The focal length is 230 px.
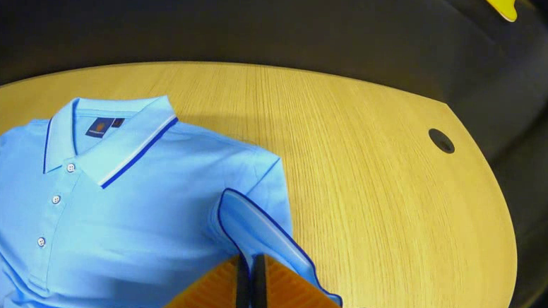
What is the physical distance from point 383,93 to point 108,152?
1.312 ft

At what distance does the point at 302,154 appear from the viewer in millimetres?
224

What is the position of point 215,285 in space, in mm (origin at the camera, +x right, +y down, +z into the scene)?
(-29, 78, 97)

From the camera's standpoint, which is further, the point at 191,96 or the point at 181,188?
the point at 191,96

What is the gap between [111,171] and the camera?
163 millimetres

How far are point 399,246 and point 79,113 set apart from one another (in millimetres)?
391

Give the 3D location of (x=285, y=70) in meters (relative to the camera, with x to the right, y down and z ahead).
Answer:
(0.020, -0.146, 0.330)

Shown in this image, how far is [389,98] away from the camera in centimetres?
33.8

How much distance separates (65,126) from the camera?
0.18m

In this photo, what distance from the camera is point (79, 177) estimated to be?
14.9cm

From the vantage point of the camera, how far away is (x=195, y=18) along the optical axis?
0.23 m

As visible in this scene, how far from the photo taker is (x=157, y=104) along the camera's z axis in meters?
0.22

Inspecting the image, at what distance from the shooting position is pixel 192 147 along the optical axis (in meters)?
0.20

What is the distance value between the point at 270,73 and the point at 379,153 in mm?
199

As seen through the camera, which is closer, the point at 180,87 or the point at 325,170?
the point at 325,170

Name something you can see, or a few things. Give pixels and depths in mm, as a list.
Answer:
- wooden table [377, 181]: 217 mm
- light blue polo shirt [102, 209]: 139 mm

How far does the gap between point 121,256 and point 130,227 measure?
0.03 m

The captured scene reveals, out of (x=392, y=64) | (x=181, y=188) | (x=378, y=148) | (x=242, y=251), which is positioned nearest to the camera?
(x=242, y=251)
